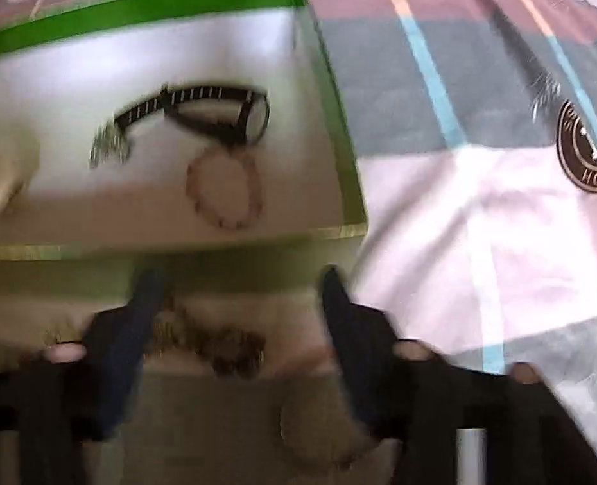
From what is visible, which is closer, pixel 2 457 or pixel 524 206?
pixel 2 457

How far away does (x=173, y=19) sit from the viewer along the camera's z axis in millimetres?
253

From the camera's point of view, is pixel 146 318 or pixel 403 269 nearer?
pixel 146 318

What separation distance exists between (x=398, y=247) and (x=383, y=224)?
18 millimetres

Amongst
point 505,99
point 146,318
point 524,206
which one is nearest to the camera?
point 146,318

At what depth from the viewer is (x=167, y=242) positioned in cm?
22.7

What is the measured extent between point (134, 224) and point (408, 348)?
19.6 centimetres

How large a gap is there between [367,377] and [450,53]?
312mm

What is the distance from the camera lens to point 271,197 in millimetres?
240

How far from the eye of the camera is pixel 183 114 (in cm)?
24.8

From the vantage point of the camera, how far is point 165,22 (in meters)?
0.25

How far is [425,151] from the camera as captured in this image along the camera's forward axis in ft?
0.84

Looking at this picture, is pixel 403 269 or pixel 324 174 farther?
pixel 324 174

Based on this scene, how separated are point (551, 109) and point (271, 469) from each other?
31.5 cm

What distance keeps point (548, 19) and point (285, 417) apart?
18.28 inches

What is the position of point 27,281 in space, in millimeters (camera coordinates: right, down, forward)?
(-141, 26, 174)

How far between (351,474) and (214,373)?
91 mm

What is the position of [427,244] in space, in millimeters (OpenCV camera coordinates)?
(78, 3, 230)

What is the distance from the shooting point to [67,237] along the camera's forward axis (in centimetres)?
22.5

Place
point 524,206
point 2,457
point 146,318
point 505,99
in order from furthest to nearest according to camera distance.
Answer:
point 505,99, point 524,206, point 2,457, point 146,318

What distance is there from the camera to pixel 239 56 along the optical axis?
0.956 ft

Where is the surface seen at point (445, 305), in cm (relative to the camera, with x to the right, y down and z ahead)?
(8.5, 3.8, 21.6)

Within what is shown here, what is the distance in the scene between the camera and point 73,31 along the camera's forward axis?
23.9 cm
